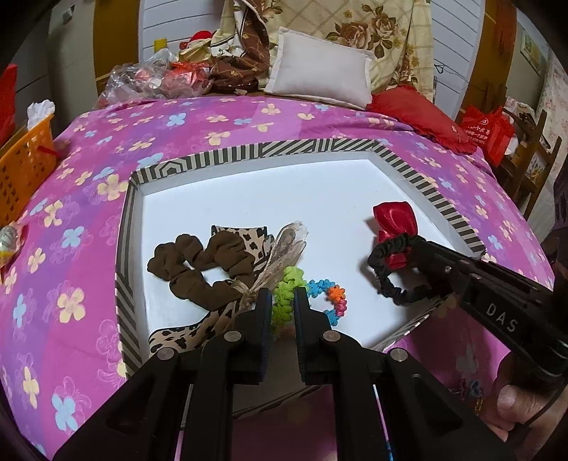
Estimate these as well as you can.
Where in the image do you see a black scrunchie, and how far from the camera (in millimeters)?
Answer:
<391, 259>, 161 mm
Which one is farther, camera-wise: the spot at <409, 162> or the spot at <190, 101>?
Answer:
The spot at <190, 101>
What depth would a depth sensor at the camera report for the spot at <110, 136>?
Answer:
~306 mm
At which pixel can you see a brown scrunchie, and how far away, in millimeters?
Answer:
<199, 266>, 142 mm
